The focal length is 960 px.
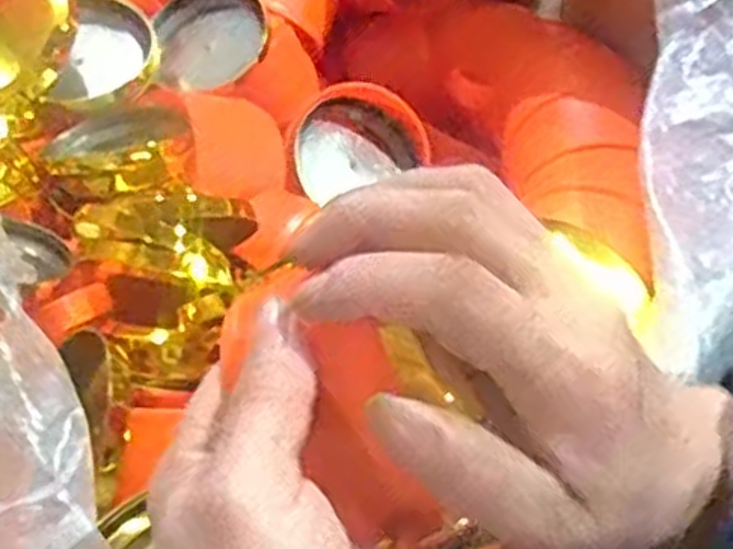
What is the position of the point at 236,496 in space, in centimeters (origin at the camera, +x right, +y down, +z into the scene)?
(-3.2, 5.4, 23.2)

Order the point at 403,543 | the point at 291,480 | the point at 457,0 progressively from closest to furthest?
the point at 291,480 < the point at 403,543 < the point at 457,0

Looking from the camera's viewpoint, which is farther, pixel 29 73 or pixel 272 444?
pixel 29 73

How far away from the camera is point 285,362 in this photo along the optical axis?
0.261 m

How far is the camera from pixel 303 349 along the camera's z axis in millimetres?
268

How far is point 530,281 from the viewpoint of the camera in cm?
26.7

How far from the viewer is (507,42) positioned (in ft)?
2.059

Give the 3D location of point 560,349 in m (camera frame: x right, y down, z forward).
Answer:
(0.049, 0.019, 0.254)

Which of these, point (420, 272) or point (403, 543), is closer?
point (420, 272)

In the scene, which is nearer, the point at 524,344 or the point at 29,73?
the point at 524,344

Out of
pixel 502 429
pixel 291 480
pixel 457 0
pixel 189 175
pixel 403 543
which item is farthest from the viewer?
pixel 457 0

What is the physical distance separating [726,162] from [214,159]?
0.844 feet

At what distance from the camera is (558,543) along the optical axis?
262 millimetres

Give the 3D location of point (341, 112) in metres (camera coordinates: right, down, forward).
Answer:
(-0.016, -0.101, 0.606)

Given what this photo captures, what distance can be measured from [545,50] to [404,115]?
94mm

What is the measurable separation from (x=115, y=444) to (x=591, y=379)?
0.725 ft

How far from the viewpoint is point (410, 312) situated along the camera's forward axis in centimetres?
25.1

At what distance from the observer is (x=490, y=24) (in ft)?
2.143

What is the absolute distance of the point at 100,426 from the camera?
15.68 inches

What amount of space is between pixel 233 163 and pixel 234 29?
0.111 metres

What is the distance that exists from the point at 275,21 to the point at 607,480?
1.407ft

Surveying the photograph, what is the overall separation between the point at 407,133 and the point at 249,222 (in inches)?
6.55

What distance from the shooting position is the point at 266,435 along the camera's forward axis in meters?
0.244
